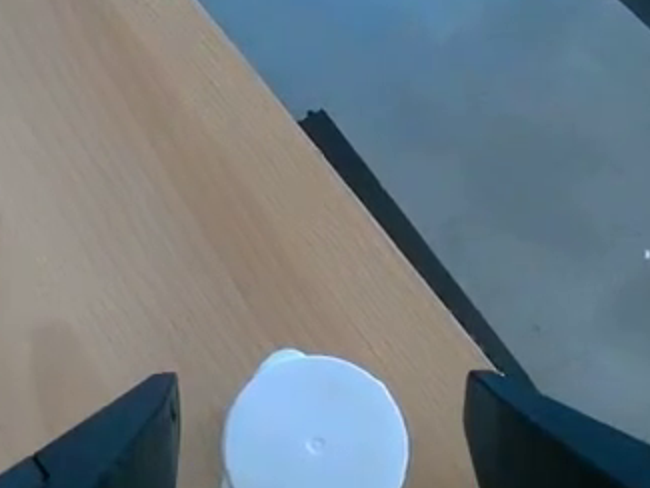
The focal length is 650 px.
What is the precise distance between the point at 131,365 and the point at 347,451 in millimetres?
113

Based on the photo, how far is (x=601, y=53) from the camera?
1604 millimetres

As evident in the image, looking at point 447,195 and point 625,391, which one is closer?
point 625,391

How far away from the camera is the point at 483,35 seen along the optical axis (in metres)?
1.595

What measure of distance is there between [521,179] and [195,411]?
132.2 cm

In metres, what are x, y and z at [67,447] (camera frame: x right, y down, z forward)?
(-0.030, 0.024, 0.073)

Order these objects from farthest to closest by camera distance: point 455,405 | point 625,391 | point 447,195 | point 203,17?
point 447,195, point 625,391, point 203,17, point 455,405

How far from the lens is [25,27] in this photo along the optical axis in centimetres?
27.2

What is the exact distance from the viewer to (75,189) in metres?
0.245

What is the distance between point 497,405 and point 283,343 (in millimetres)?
141

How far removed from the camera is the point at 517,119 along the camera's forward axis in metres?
1.503

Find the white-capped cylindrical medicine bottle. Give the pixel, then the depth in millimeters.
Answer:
[313, 461], 132 millimeters

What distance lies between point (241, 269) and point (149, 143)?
6.6cm

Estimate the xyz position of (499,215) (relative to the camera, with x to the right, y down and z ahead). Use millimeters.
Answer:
(361, -58, 1398)

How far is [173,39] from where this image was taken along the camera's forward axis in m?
0.278

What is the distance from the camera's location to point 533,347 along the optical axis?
4.218ft

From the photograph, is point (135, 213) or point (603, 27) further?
point (603, 27)

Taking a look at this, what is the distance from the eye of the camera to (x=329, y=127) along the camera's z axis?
1.187 metres
